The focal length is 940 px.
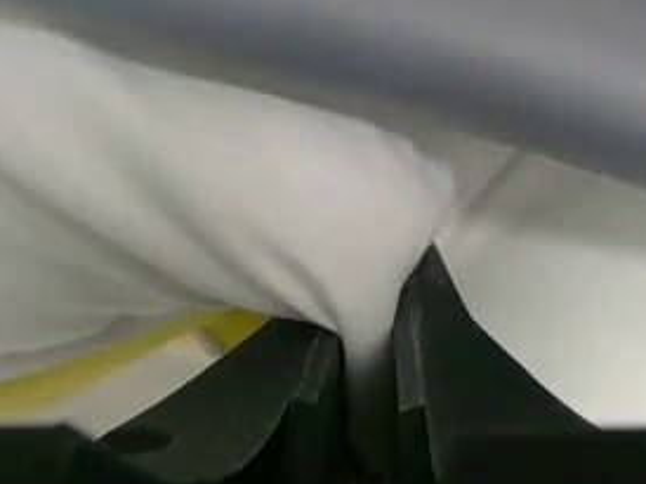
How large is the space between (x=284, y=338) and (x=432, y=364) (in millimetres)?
18

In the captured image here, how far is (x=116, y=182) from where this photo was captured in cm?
13.2

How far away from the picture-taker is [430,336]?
0.331ft

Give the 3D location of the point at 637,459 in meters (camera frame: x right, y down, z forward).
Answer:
(0.012, 0.008, 0.034)

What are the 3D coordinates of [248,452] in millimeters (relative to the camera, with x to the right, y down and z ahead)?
(-5, 15, 71)

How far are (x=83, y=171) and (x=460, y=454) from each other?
107 mm

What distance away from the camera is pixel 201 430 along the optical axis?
0.259 ft

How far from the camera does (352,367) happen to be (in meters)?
0.101

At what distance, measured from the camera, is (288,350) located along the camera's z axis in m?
0.099

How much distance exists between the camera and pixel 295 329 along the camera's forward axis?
106 millimetres

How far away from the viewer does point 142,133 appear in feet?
0.427

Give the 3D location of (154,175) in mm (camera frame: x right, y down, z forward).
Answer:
(-23, -9, 130)

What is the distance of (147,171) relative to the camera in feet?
0.428

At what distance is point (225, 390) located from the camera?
0.292ft

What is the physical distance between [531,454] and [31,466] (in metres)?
0.018
